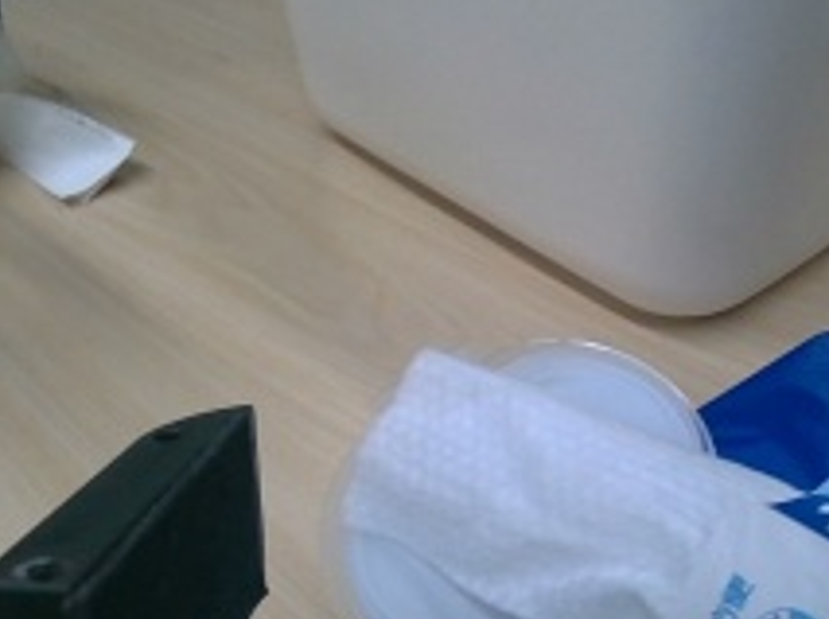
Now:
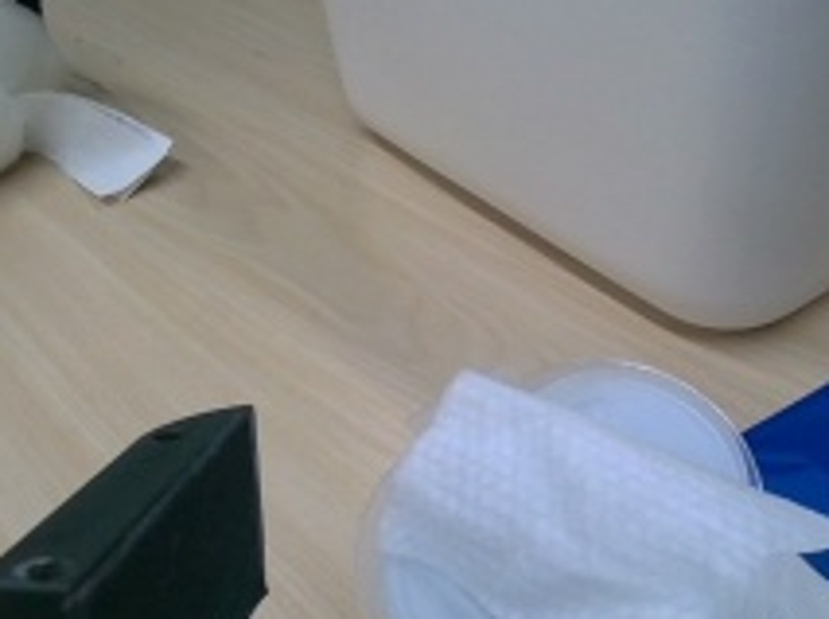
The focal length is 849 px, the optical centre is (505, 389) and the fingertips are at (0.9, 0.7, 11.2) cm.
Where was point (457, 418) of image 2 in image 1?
[418, 395]
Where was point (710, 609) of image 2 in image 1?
[664, 566]
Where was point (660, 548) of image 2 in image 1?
[616, 510]
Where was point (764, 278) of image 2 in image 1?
[718, 268]
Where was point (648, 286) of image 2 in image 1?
[606, 276]
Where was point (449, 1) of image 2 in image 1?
[407, 1]
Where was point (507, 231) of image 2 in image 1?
[469, 226]
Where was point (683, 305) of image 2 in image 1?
[640, 294]
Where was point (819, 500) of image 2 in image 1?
[770, 466]
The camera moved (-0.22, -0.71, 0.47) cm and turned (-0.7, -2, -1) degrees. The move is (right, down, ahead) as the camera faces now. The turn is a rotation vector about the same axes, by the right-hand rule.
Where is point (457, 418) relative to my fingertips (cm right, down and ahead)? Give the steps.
In image 1: (418, 395)
Lens distortion: small
With the camera's turn undone = (418, 395) rotated by (0.7, 2, 1) degrees = (448, 383)
Shift in y = 383 - 418 = -35 px
Pixels from centre = 383 - 389 = -6 px
Depth = (focal length × move down - pixels from centre × move ahead) / shift = (849 × (-0.71) - (-6) × 0.47) / (-35) = (-602.79 - (-2.82)) / (-35) = -599.97 / (-35) = 17.1 cm
Right of the camera = (x - centre x) × depth / focal length = (457 - 505) × 17.1 / 849 = -1.0 cm
Down from the camera = (y - centre y) × depth / focal length = (418 - 389) × 17.1 / 849 = 0.6 cm
From the fingertips = (right, down, depth) - fingertips = (-1.0, 0.6, 17.1) - (0.9, 0.7, 11.2) = (-1.9, -0.1, 5.9) cm
Would the fingertips close on that exact spot? no
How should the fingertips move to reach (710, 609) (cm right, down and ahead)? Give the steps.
In image 1: (664, 566)
Lens distortion: small
With the camera's turn undone = (664, 566) rotated by (0.7, 2, 1) degrees = (691, 559)
Shift in y = 559 - 609 = -50 px
Pixels from centre = 559 - 389 = 170 px
Depth = (focal length × move down - pixels from centre × move ahead) / shift = (849 × (-0.71) - 170 × 0.47) / (-50) = (-602.79 - 79.9) / (-50) = -682.69 / (-50) = 13.7 cm
Right of the camera = (x - centre x) × depth / focal length = (710 - 505) × 13.7 / 849 = 3.3 cm
Down from the camera = (y - centre y) × depth / focal length = (609 - 389) × 13.7 / 849 = 3.6 cm
From the fingertips = (right, down, depth) - fingertips = (3.3, 3.6, 13.7) - (0.9, 0.7, 11.2) = (2.4, 2.9, 2.5) cm
Would the fingertips close on that exact spot? no
